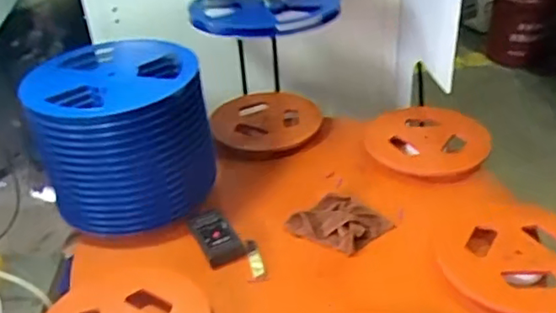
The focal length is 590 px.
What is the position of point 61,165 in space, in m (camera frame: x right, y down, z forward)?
(-0.391, 0.016, 1.072)

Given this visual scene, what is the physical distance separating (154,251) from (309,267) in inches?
11.27

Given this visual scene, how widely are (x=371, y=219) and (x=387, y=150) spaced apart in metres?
0.22

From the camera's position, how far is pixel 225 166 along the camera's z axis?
1300 mm

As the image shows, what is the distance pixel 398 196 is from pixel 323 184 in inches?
7.24

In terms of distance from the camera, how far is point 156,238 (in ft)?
3.86

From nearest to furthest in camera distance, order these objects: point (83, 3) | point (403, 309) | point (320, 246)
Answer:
point (403, 309) < point (320, 246) < point (83, 3)

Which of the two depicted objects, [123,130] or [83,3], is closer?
[123,130]

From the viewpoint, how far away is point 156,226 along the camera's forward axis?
3.884 feet

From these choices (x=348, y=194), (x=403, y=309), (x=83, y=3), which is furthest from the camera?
(x=83, y=3)

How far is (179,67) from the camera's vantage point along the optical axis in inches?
48.75

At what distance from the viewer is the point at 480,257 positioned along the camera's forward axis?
1021 mm

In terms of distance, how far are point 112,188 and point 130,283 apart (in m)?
0.20

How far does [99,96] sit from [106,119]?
110mm

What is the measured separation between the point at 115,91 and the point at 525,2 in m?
2.18

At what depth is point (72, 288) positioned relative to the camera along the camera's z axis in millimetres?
1014

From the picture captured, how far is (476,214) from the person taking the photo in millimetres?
1115

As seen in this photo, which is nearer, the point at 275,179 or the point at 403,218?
the point at 403,218

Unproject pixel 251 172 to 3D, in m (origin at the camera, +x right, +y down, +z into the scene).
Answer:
(-0.059, 0.035, 1.321)

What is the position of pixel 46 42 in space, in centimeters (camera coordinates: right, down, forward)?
(-82.8, -40.9, 212.2)

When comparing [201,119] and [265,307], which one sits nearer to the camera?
[265,307]

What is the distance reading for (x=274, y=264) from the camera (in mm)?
1074

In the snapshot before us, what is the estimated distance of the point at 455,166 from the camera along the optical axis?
4.141 ft
